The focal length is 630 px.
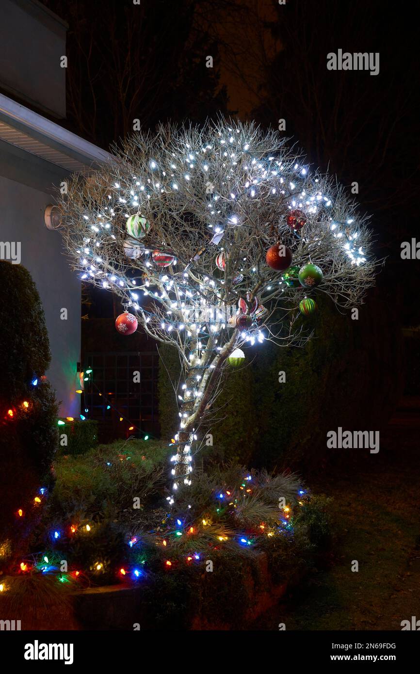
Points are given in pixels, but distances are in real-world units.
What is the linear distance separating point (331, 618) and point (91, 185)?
203 inches

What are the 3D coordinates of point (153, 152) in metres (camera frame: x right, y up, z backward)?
(-0.60, 1.94, -6.60)

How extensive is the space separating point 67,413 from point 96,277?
274cm

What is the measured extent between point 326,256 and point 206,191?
6.48 ft

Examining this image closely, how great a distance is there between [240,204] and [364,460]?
7.49 meters

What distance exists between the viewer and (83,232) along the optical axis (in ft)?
22.2

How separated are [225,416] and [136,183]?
3340mm

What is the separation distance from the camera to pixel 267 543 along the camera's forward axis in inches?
215

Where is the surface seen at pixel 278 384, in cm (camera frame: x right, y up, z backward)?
(101, -69, -923)

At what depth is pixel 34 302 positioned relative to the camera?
4793mm

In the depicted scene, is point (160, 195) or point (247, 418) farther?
point (247, 418)

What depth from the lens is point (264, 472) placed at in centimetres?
779

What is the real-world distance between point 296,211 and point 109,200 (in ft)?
6.55

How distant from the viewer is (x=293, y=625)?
4.90m

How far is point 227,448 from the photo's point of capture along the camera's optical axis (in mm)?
8398

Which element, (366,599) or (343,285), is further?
(343,285)

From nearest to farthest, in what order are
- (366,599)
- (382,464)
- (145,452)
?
(366,599) < (145,452) < (382,464)

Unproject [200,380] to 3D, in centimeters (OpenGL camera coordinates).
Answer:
(-11, -50, -711)

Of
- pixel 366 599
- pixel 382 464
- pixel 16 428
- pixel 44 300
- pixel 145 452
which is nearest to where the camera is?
pixel 16 428

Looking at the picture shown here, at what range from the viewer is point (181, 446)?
6.55 meters

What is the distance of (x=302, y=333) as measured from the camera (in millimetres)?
9336

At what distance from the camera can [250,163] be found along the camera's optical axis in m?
6.09
